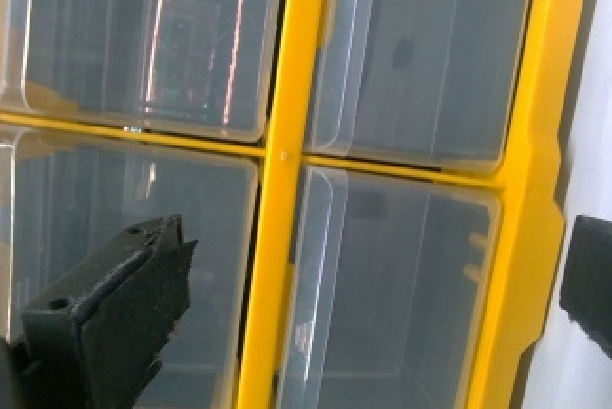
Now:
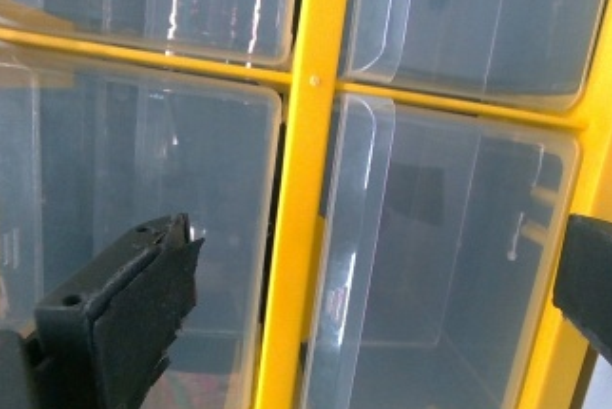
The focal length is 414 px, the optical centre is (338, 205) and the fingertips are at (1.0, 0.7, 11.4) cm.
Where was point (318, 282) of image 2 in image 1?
[288, 319]
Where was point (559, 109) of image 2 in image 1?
[486, 172]
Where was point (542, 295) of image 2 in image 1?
[481, 326]
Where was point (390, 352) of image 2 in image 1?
[357, 382]
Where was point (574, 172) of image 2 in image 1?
[498, 222]
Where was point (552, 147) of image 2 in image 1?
[480, 203]
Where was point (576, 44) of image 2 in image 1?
[496, 118]
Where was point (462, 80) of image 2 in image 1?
[408, 149]
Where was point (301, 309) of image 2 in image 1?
[274, 343]
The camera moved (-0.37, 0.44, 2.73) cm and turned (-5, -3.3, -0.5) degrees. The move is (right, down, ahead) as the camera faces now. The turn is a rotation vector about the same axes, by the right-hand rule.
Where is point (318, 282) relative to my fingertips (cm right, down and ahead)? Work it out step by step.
In image 1: (288, 319)
Lens distortion: small
Without the rotation = (288, 319) rotated by (5, 3.3, 0.5) degrees = (312, 280)
Parallax in x = 312 - 318 = -6 px, too small to triangulate
Depth by eye ≈ 12.8 cm
Right of the camera = (x - centre x) * depth / focal length = (318 - 338) * 12.8 / 414 = -0.6 cm
Down from the camera = (y - centre y) * depth / focal length = (282 - 205) * 12.8 / 414 = 2.4 cm
From the fingertips = (right, down, depth) - fingertips = (-0.6, 2.4, 12.8) - (1.0, 0.7, 11.4) = (-1.6, 1.7, 1.4) cm
Between the fingers? no
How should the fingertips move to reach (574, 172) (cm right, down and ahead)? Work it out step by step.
In image 1: (498, 222)
Lens distortion: small
Without the rotation = (498, 222) rotated by (5, 3.3, 0.5) degrees = (526, 187)
Parallax in x = 526 - 574 = -48 px
Pixels from centre = 526 - 338 = 188 px
Depth = (focal length * move right - pixels from centre * move ahead) / parallax = (414 * (-0.37) - 188 * 2.73) / (-48) = (-153.18 - 513.24) / (-48) = -666.42 / (-48) = 13.9 cm
Right of the camera = (x - centre x) * depth / focal length = (574 - 338) * 13.9 / 414 = 7.9 cm
Down from the camera = (y - centre y) * depth / focal length = (172 - 205) * 13.9 / 414 = -1.1 cm
From the fingertips = (right, down, depth) - fingertips = (7.9, -1.1, 13.9) - (1.0, 0.7, 11.4) = (6.9, -1.8, 2.5) cm
Between the fingers? no
